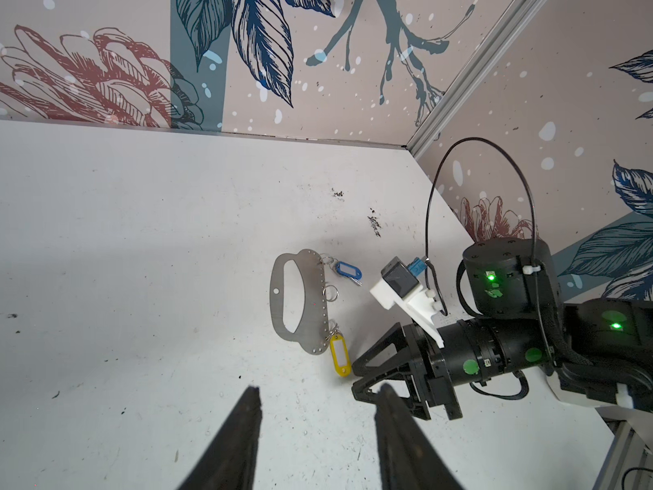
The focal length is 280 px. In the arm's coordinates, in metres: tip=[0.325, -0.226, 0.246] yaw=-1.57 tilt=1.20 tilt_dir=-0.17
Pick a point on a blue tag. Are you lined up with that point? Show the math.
Blue tag: at (345, 269)
Going straight down, the gripper lands at: (214, 455)
Error right in the image ~ 0.155 m
Error up in the image ~ 0.230 m
Image right, in the arm's axes = (cos(yaw), sin(yaw)) = (cos(-1.57), sin(-1.57)) = (0.001, -1.000)
Image up, in the arm's axes = (-sin(yaw), cos(yaw)) = (1.000, 0.001)
Move = error right * image right + error up * image up = 0.155 * (0.001, -1.000) + 0.230 * (1.000, 0.001) = (0.230, -0.155) m
Goal = tip + move = (0.325, -0.226) + (0.230, -0.155) = (0.555, -0.381) m
Length of the move = sqrt(0.230**2 + (-0.155)**2) = 0.277 m
Lined up (within 0.02 m)? 0.277 >= 0.02, so no
